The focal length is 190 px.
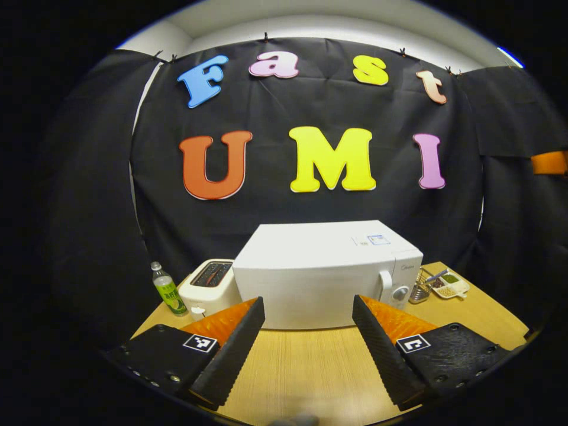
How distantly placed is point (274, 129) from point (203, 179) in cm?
34.3

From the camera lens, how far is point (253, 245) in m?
0.42

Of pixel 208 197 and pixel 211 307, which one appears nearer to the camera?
pixel 211 307

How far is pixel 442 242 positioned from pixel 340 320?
746 mm

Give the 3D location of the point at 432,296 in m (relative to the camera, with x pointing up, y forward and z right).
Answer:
(-0.313, 0.415, 0.467)

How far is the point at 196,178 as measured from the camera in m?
0.67

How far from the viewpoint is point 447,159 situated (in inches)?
24.00

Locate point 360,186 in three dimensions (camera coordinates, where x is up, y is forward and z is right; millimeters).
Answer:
(120, 695, 297)

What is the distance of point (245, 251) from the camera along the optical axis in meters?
0.39

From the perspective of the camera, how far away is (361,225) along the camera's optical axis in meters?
0.52

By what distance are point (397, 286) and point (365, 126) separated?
0.69 m

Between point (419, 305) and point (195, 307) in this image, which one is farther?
point (419, 305)

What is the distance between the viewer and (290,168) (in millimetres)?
686

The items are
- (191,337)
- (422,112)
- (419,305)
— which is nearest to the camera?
(191,337)

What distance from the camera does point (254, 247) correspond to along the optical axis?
0.41 m

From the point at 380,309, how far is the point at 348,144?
0.71 metres

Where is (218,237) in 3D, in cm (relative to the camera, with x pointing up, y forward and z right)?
(-10.7, 70.9, -26.0)

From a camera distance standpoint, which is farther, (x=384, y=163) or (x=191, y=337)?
(x=384, y=163)

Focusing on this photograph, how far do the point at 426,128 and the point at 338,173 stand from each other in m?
0.51

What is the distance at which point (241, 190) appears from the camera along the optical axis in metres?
0.69

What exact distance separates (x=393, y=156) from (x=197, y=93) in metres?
0.91

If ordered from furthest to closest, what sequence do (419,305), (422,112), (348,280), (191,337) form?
1. (422,112)
2. (419,305)
3. (348,280)
4. (191,337)

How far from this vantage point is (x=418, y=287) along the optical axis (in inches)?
16.17
